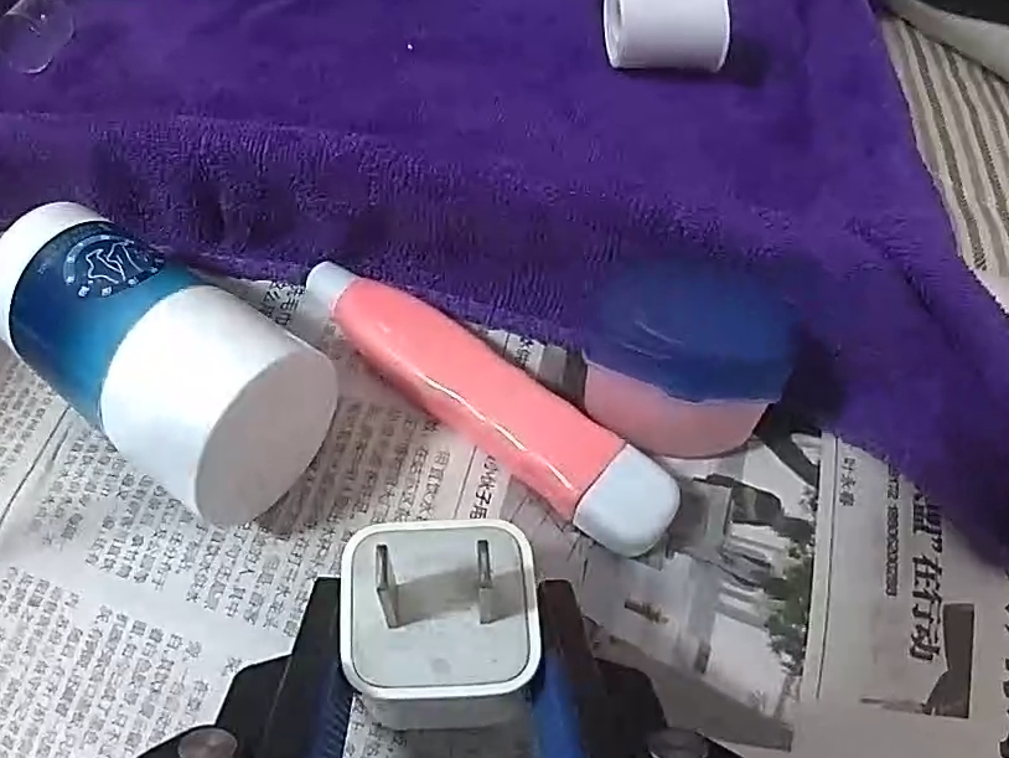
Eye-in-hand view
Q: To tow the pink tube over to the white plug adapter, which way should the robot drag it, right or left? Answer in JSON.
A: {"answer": "left"}
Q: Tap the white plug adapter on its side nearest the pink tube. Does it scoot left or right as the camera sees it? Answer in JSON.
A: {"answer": "left"}
